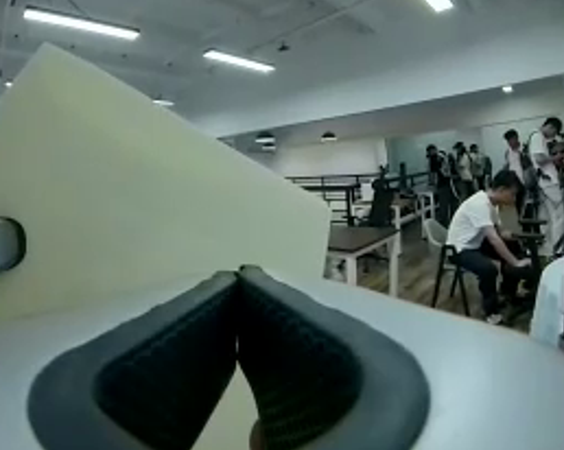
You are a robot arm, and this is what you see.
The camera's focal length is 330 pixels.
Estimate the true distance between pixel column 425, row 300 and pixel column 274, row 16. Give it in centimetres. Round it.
approx 396 centimetres
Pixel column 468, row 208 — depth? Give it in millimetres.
I'd estimate 2629 millimetres.
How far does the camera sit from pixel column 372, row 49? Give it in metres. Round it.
Pixel column 372, row 49 sits about 4.34 metres away.
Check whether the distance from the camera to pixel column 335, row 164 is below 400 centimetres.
No.
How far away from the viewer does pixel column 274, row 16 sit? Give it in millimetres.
Somewhere near 3972 millimetres.
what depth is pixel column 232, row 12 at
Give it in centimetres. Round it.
The camera is 382 centimetres from pixel column 232, row 12.
